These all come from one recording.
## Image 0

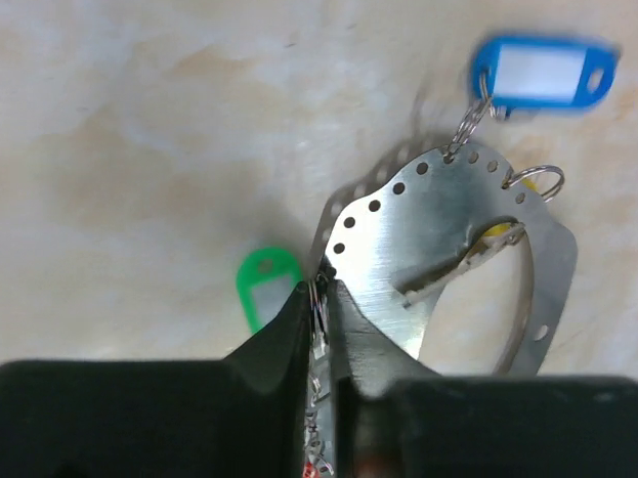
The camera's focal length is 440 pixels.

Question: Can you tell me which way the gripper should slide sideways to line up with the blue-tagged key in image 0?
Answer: Right

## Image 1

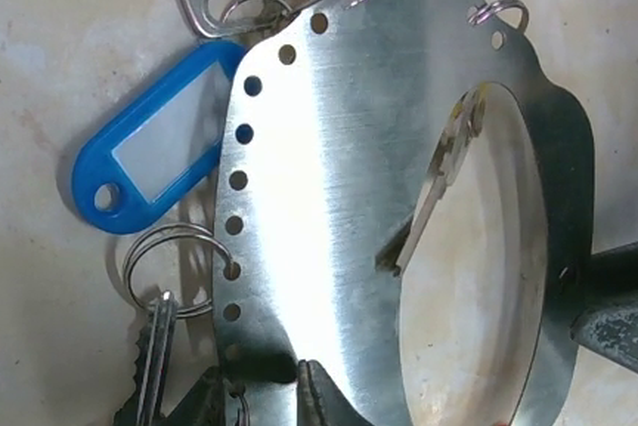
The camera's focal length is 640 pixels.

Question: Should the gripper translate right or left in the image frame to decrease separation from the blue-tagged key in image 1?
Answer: Left

